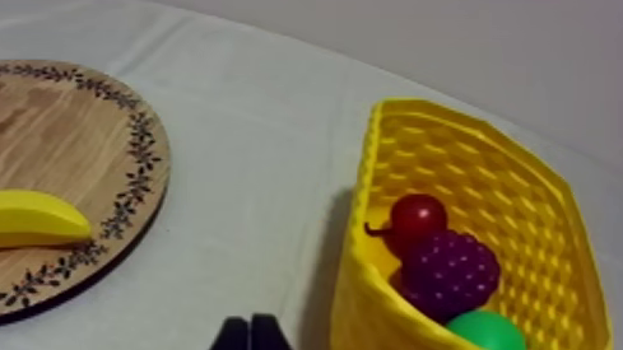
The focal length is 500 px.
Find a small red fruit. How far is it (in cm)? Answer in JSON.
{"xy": [419, 215], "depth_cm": 35.7}
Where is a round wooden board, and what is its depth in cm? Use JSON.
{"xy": [24, 125], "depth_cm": 38.7}
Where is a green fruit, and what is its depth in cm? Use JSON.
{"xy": [479, 326], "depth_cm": 28.2}
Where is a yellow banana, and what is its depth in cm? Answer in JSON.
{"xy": [12, 218], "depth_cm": 28.3}
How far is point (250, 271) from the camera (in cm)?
33.9
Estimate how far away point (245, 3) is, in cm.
59.5
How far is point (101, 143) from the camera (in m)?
0.384
